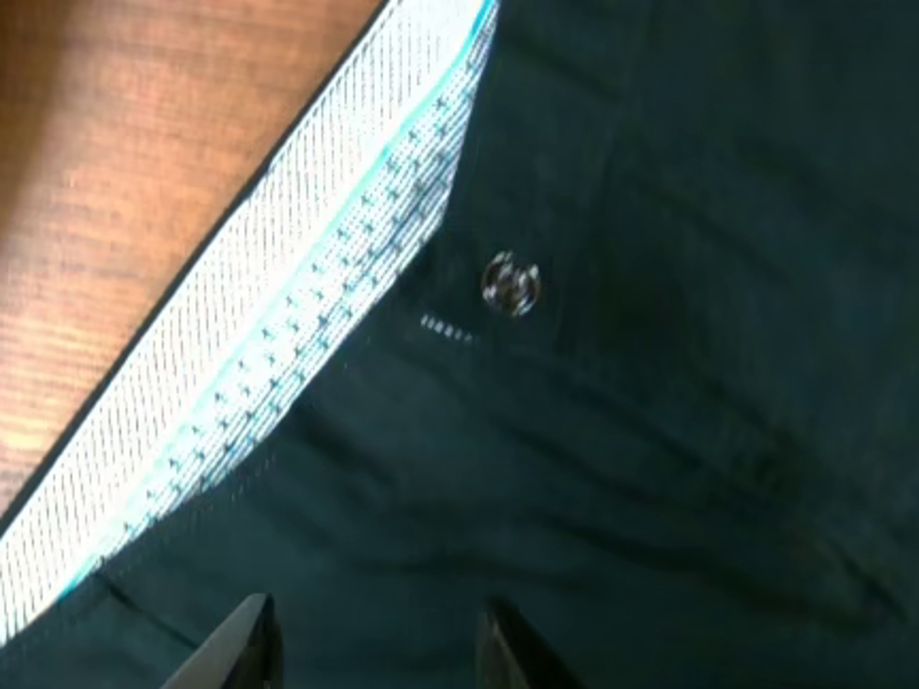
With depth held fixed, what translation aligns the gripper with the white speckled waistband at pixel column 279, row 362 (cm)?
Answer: left by 2.6 and up by 0.0
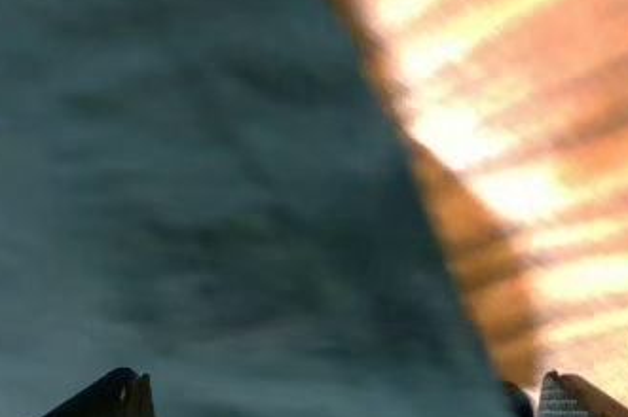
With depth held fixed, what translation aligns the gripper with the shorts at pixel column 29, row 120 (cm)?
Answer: left by 6.2 and up by 3.1
